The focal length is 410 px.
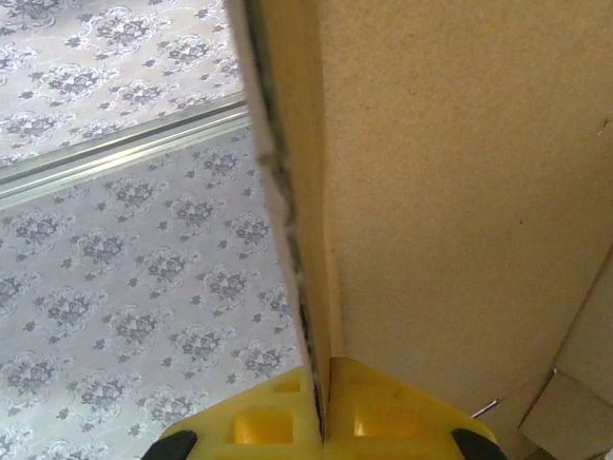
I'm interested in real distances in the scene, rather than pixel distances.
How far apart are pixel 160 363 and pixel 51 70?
1.194 ft

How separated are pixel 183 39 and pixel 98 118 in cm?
16.0

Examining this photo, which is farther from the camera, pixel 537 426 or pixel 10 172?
pixel 10 172

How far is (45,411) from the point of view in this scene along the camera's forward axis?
1.653ft

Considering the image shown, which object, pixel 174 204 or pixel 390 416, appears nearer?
pixel 390 416

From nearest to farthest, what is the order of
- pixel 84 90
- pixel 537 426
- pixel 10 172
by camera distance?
pixel 537 426 → pixel 84 90 → pixel 10 172

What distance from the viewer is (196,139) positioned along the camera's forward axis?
0.627 m

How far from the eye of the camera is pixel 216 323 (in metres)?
0.568

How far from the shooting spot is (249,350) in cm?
56.7

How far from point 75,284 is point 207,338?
0.186 m

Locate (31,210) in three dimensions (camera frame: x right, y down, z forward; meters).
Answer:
(-0.369, -0.026, 0.558)

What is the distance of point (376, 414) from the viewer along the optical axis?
0.234 feet

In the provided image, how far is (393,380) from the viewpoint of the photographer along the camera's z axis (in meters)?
0.079

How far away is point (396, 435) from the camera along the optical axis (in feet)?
0.235

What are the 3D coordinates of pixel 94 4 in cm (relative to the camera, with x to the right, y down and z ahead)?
(-19.1, -20.3, 37.2)

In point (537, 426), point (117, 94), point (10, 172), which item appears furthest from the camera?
point (10, 172)

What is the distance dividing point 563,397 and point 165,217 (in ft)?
1.678

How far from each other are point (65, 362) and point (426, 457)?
57.8cm

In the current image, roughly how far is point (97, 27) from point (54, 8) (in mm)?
42

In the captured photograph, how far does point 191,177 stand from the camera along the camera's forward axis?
61.4 centimetres

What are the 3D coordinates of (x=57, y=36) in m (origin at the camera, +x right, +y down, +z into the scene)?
(-0.232, -0.181, 0.387)

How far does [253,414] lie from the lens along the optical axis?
71 mm

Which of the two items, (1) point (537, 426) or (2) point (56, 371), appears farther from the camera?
(2) point (56, 371)
